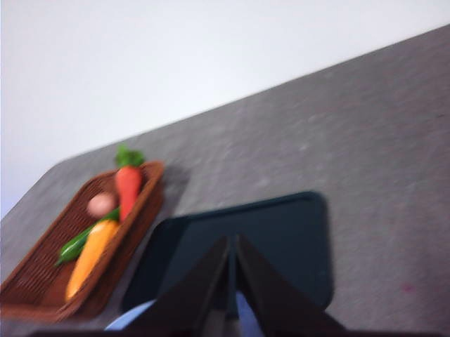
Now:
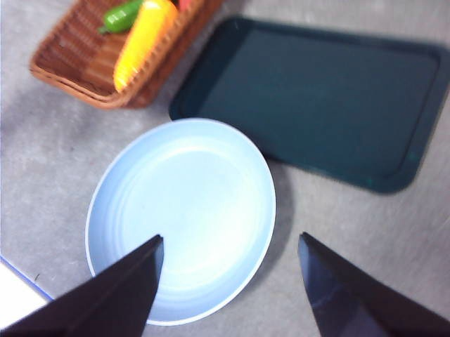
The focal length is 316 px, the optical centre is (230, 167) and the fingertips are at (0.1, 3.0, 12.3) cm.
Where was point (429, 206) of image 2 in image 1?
[354, 309]
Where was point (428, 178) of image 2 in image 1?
[343, 287]
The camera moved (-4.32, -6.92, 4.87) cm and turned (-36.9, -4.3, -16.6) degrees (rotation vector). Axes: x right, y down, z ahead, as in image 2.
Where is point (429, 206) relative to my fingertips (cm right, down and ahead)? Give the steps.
Match in image 1: (354, 309)
Lens distortion: small
With the camera's turn undone = (354, 309) rotated by (36.9, 4.3, 16.6) degrees = (355, 130)
Parallax in y = 130 − 206 = -76 px
Pixels from centre = 130 − 167 = -37 px
Depth = (focal length × move down − pixels from centre × move ahead) / parallax = (316 × (-6.92) − (-37) × 4.87) / (-76) = (-2186.72 − (-180.19)) / (-76) = -2006.53 / (-76) = 26.4 cm
Right of the camera = (x − centre x) × depth / focal length = (429 − 230) × 26.4 / 316 = 16.6 cm
Down from the camera = (y − centre y) × depth / focal length = (206 − 167) × 26.4 / 316 = 3.3 cm
From the fingertips = (right, down, depth) − fingertips = (16.6, 3.3, 26.4) − (0.1, 3.0, 12.3) = (16.5, 0.3, 14.1) cm
Between the fingers? no
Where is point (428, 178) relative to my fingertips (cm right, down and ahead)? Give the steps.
Match in image 1: (343, 287)
Lens distortion: small
With the camera's turn undone = (343, 287) rotated by (36.9, 4.3, 16.6) degrees = (355, 109)
Parallax in x = 355 − 428 = -73 px
Pixels from centre = 355 − 230 = 125 px
Depth = (focal length × move right − pixels from centre × move ahead) / parallax = (316 × (-4.32) − 125 × 4.87) / (-73) = (-1365.12 − 608.75) / (-73) = -1973.87 / (-73) = 27.0 cm
Right of the camera ≈ 16.7 cm
Down from the camera ≈ 0.9 cm
From the fingertips = (right, down, depth) − fingertips = (16.7, 0.9, 27.0) − (0.1, 3.0, 12.3) = (16.6, -2.1, 14.7) cm
Between the fingers? no
